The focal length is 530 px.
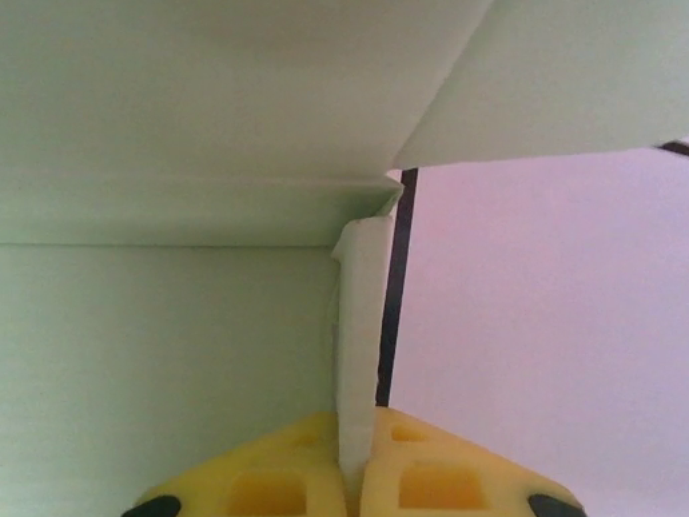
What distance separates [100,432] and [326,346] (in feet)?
0.154

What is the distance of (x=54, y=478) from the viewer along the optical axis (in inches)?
3.87

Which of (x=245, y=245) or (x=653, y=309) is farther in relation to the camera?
(x=653, y=309)

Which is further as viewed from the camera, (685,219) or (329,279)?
(685,219)

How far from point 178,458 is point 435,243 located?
2.82 inches

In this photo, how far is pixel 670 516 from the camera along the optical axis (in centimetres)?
13.0

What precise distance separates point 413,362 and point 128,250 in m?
0.065

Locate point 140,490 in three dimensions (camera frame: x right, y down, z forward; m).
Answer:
(-0.039, 0.045, 0.101)

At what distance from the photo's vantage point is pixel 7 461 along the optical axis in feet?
0.318

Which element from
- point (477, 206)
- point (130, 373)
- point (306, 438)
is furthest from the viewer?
point (477, 206)

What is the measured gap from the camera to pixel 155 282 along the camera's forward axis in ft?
0.350

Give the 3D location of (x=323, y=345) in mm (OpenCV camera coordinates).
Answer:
(-4, 18, 113)

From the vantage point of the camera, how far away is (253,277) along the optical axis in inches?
4.40

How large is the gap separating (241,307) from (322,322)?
0.69 inches

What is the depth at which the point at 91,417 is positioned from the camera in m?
0.101

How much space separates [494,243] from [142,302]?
8.1 centimetres

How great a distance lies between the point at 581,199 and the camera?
13.5cm

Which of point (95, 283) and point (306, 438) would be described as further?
point (95, 283)

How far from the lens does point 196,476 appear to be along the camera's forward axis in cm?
6.9

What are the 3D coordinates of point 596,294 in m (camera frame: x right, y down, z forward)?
(0.063, 0.009, 0.133)

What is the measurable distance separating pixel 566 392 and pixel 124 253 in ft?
0.346

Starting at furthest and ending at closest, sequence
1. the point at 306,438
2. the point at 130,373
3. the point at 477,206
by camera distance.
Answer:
the point at 477,206 → the point at 130,373 → the point at 306,438

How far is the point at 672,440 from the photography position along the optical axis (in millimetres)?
133
